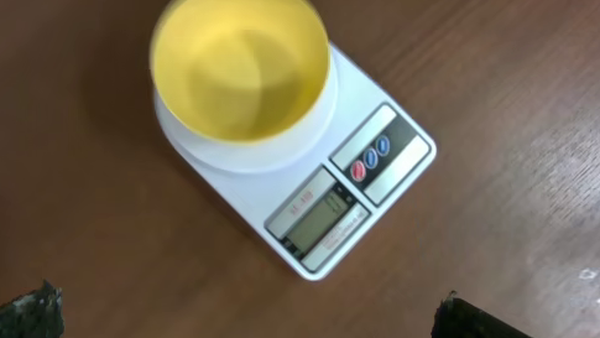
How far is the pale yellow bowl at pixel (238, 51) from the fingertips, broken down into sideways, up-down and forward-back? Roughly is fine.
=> Looks like 13 millimeters to the left, 20 millimeters up and 256 millimeters forward.
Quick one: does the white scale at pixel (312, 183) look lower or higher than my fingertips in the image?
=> In the image, the white scale at pixel (312, 183) appears higher than the fingertips.
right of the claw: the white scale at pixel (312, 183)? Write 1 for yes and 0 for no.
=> 1
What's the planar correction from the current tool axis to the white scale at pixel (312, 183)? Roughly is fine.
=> The sideways and vertical offset from the gripper's axis to the white scale at pixel (312, 183) is 46 millimeters to the right and 75 millimeters down.
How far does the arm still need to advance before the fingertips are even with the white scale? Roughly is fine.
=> That'd be 212 millimeters.
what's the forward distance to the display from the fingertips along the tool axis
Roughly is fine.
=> Roughly 203 millimeters ahead of the tips.
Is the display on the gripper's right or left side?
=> Looks like right.
